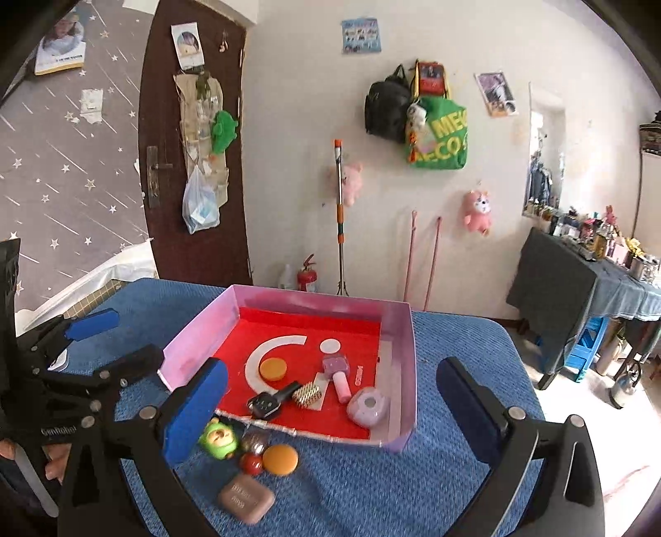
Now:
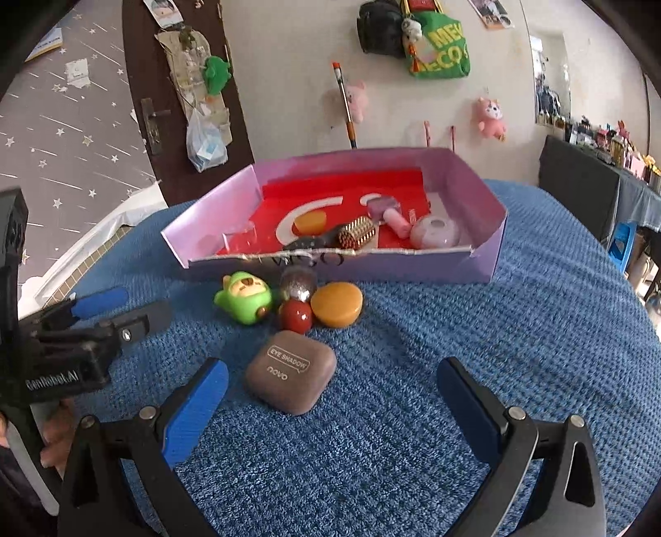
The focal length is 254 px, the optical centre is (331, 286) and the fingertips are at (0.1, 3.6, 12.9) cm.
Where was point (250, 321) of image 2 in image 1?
[221, 458]
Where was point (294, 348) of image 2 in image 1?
[249, 488]
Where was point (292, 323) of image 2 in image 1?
[249, 469]
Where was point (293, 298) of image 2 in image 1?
[251, 452]
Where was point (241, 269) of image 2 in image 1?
[216, 415]
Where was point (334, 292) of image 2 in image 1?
[280, 451]
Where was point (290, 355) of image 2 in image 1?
[246, 492]
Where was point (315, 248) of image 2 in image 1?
[268, 423]
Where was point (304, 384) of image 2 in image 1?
[254, 510]
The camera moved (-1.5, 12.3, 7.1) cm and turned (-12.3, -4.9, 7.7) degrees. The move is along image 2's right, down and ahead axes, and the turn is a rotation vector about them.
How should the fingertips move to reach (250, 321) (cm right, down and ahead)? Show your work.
In image 1: (221, 458)
Lens distortion: too large to triangulate
Depth ≈ 18.4 cm
Right of the camera ≈ -6.1 cm
Down from the camera ≈ 2.6 cm
From the fingertips = (right, down, depth) - fingertips = (-6.1, 2.6, 18.4) - (0.1, 3.6, 12.9) = (-6.2, -1.0, 5.5) cm
If I closed now, would that point be between the fingertips? no
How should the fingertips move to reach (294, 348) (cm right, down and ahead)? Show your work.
In image 1: (249, 488)
Lens distortion: too large to triangulate
Depth ≈ 14.9 cm
Right of the camera = (x - centre x) · depth / focal length = (294 - 331) · 14.9 / 254 = -2.2 cm
Down from the camera = (y - centre y) · depth / focal length = (348 - 286) · 14.9 / 254 = 3.6 cm
From the fingertips = (right, down, depth) - fingertips = (-2.2, 3.6, 14.9) - (0.1, 3.6, 12.9) = (-2.3, 0.0, 2.0) cm
If I closed now, would that point be between the fingertips? no
